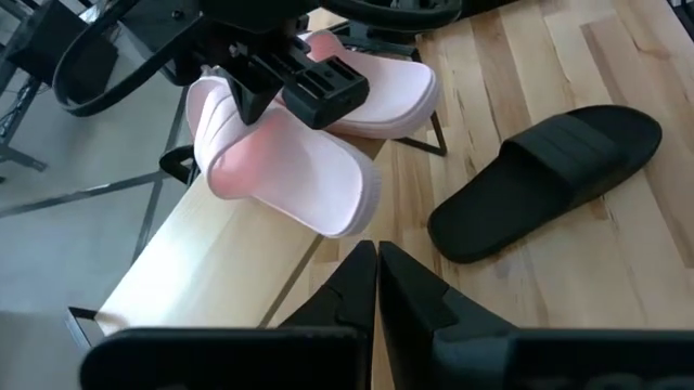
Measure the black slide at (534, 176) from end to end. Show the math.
Physical span ≈ 25.9 cm
Edge pixels: (430, 234), (648, 115)
Apparent span = √((648 - 430)² + (234 - 115)²) = 248 px
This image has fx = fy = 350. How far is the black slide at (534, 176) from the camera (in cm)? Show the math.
Depth = focal length × physical span / apparent span = 350 × 25.9 / 248 = 36.6 cm
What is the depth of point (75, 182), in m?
2.573
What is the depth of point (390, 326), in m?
0.086
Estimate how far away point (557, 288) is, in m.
0.357
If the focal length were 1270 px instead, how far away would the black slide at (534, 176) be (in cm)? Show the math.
Depth = focal length × physical span / apparent span = 1270 × 25.9 / 248 = 132.6 cm
